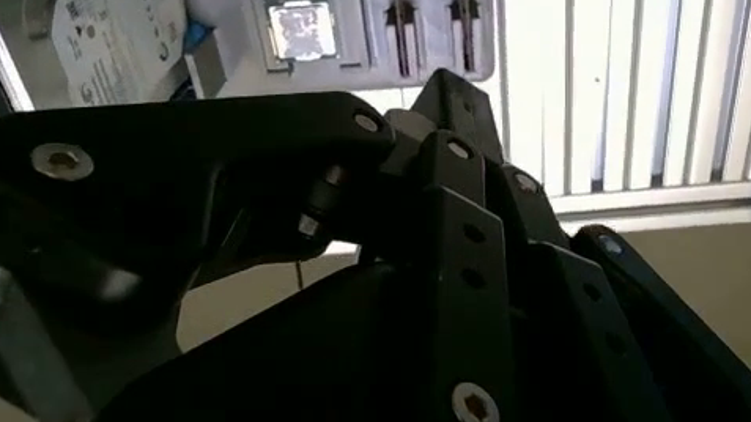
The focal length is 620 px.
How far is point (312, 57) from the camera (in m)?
0.353
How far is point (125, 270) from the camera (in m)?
0.068
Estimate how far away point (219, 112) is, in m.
0.096
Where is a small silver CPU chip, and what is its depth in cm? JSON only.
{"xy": [303, 29], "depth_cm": 34.5}
